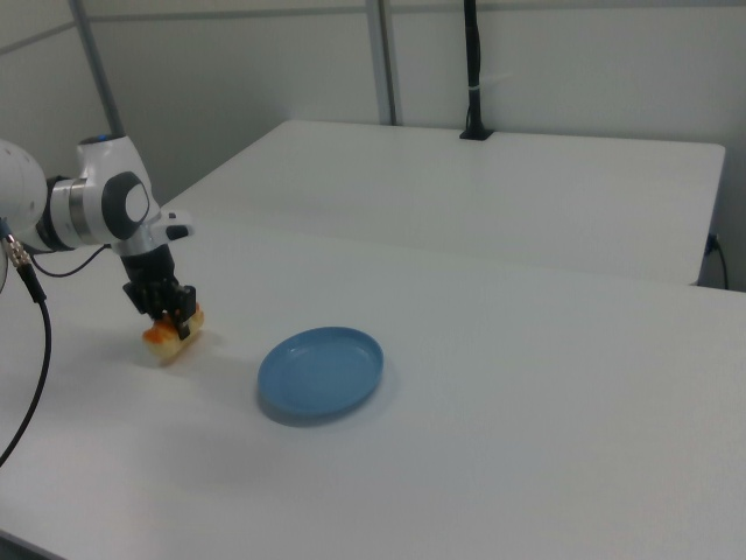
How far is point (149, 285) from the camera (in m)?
1.16
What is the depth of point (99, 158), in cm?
99.6
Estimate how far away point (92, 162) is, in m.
0.99
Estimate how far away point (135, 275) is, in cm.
111.9
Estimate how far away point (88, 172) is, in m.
0.98
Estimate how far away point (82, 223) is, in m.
0.96
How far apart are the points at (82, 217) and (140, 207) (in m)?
0.09
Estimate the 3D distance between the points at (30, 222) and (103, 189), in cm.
19.7
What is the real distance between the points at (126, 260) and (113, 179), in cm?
17.0
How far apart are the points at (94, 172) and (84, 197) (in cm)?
4.7
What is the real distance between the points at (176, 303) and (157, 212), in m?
0.16
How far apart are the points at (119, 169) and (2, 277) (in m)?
0.41
